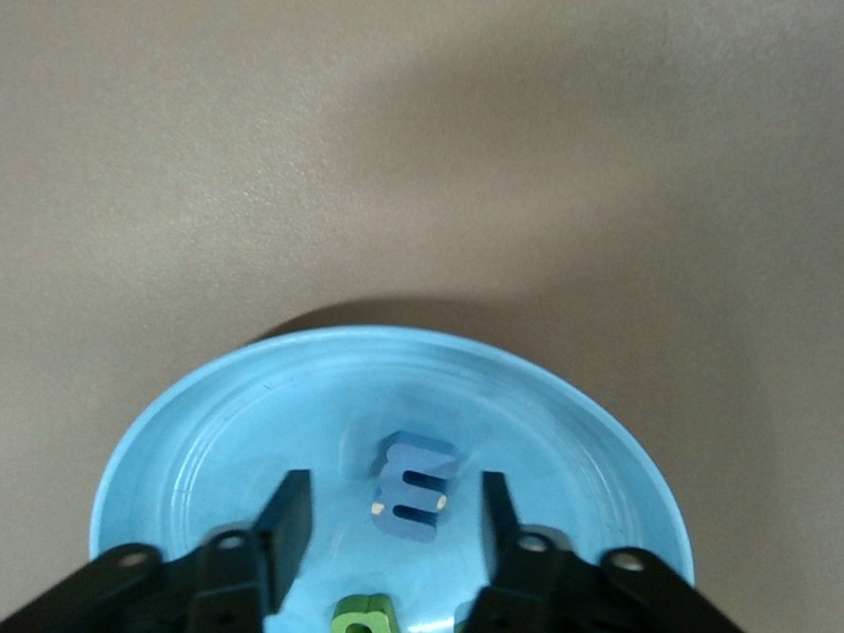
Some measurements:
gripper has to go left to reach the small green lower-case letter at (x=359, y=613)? Yes
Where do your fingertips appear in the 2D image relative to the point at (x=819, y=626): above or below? Above
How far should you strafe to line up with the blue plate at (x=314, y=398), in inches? Left 1.1 in
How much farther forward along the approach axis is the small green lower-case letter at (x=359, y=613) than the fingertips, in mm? 21 mm
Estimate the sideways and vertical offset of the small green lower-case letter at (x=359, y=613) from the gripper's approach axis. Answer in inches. Left 0.6 in; down 1.9 in
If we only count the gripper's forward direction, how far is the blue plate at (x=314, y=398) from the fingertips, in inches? 0.4 in
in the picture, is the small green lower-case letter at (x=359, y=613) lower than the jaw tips Yes
